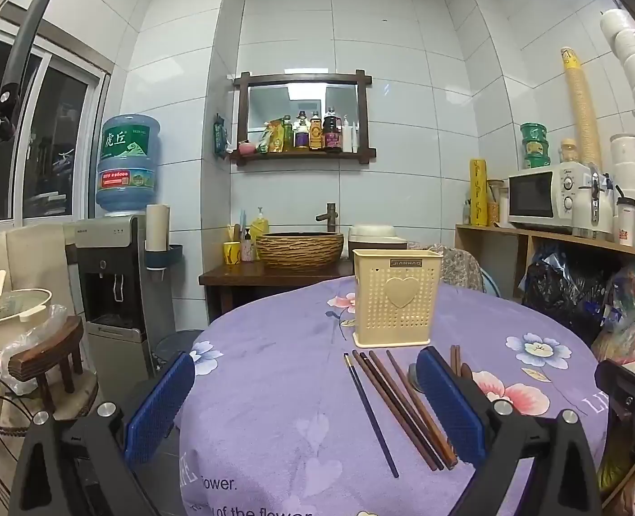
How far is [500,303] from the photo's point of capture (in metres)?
0.615

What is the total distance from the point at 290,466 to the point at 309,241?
2.932 ft

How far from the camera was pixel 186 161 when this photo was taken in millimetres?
1024

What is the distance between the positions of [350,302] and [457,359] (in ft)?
1.108

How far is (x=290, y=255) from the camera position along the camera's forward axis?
1.065 meters

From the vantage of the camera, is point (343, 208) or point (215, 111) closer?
point (215, 111)

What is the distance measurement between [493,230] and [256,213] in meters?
1.205

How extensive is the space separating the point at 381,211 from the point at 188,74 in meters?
1.215

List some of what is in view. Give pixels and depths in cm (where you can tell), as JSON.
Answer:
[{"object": "water dispenser", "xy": [120, 258]}, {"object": "stool", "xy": [48, 366]}, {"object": "cream perforated utensil holder", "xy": [396, 297], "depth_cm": 42.1}, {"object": "purple flowered table", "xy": [282, 397], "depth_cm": 30.0}, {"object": "sink counter", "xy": [244, 275], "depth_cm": 103.9}]

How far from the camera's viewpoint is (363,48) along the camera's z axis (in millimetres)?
1332

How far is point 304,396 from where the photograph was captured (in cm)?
30.5

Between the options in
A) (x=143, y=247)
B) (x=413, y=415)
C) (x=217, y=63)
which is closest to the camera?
(x=413, y=415)

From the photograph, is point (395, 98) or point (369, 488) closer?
point (369, 488)

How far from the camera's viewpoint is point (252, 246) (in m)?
1.327

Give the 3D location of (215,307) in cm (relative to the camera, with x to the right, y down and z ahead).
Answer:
(-45.1, 21.7, 115.5)

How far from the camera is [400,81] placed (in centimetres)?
136.6

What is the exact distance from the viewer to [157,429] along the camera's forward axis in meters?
0.065

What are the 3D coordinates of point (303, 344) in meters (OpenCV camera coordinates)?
(-0.022, 0.144, 0.449)
